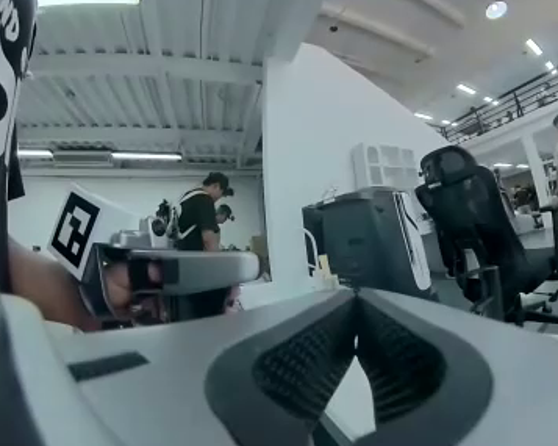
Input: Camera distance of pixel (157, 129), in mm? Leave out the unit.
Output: 3594
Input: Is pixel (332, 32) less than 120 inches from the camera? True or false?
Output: False
